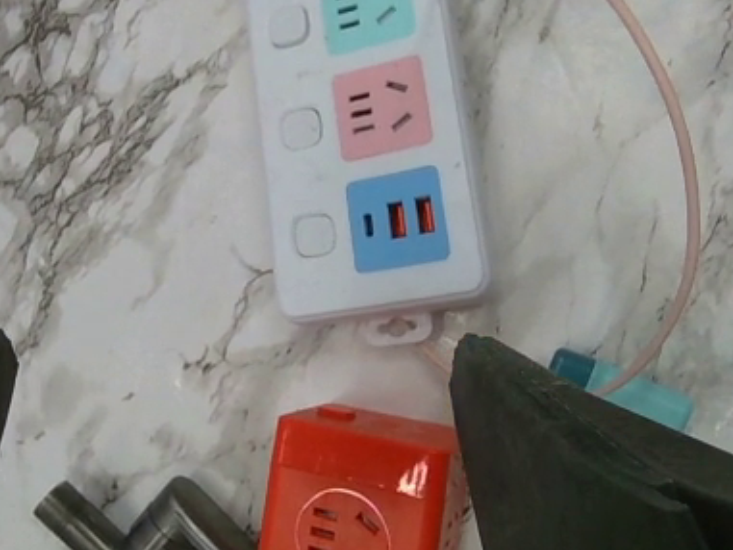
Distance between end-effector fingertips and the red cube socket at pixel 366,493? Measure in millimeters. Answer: Looks like 112 millimeters.
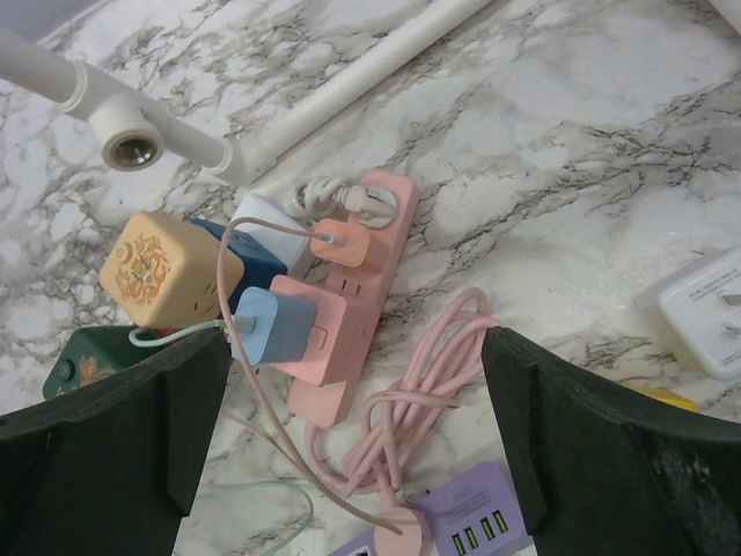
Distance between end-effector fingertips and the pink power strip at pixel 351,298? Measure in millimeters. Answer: Looks like 149 millimeters.
